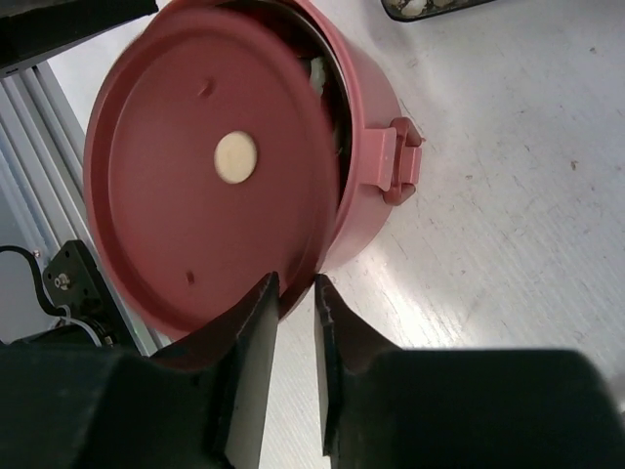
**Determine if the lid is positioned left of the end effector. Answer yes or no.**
Yes.

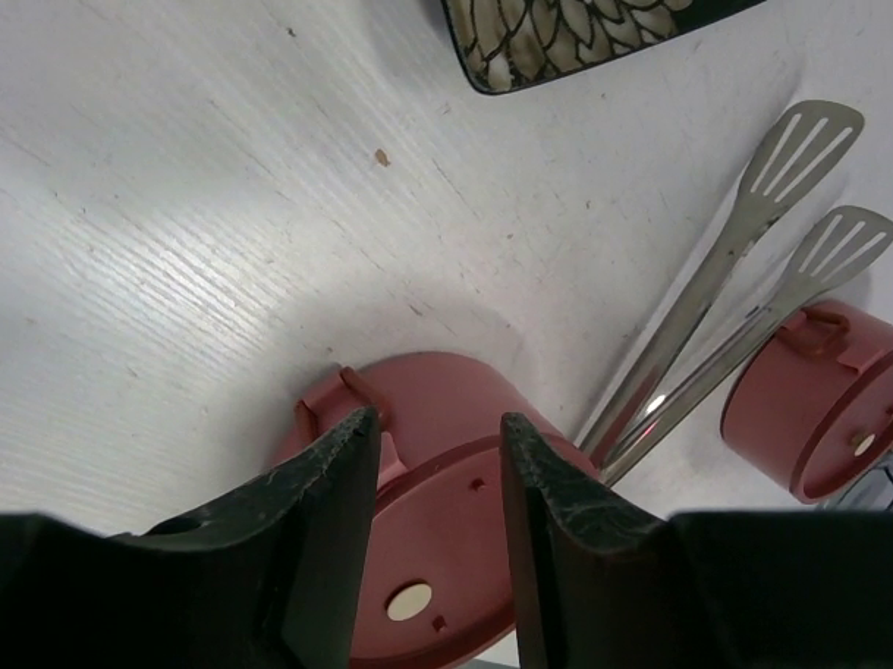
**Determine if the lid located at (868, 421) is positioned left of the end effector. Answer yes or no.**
No.

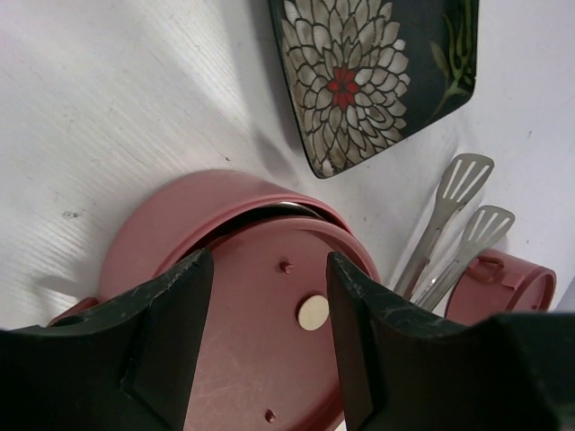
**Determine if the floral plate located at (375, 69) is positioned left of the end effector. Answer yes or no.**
No.

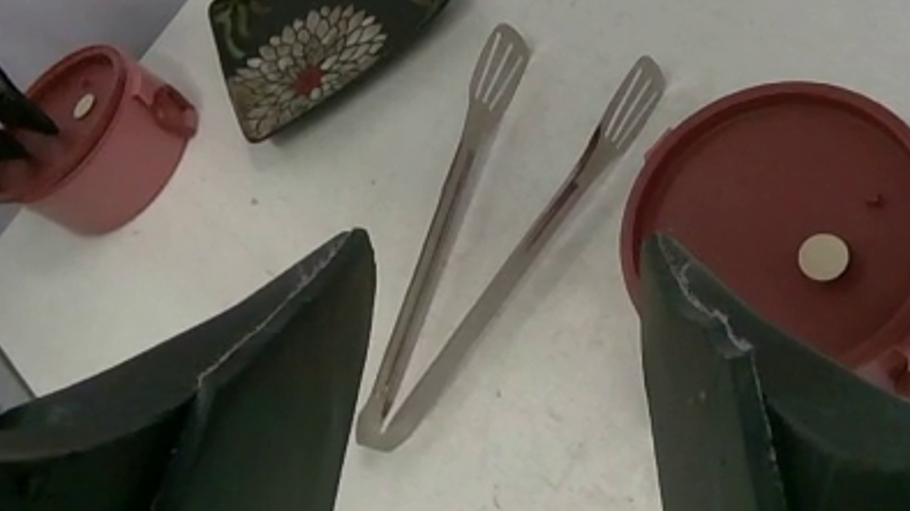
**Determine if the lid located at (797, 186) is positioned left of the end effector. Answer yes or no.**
No.

